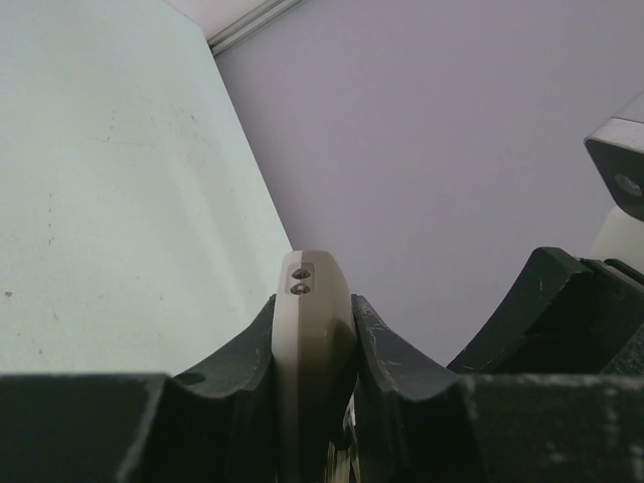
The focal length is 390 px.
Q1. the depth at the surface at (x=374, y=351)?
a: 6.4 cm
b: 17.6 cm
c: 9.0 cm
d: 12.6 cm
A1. c: 9.0 cm

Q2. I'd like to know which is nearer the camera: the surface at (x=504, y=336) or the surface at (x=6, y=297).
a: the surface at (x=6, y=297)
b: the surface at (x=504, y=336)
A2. b: the surface at (x=504, y=336)

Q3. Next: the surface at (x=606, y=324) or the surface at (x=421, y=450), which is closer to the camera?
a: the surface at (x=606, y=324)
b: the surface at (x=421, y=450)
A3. b: the surface at (x=421, y=450)

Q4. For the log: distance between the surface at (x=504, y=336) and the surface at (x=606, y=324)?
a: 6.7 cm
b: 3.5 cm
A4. b: 3.5 cm

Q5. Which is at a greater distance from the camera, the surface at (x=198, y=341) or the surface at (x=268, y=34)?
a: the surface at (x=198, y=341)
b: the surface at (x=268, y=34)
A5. b: the surface at (x=268, y=34)

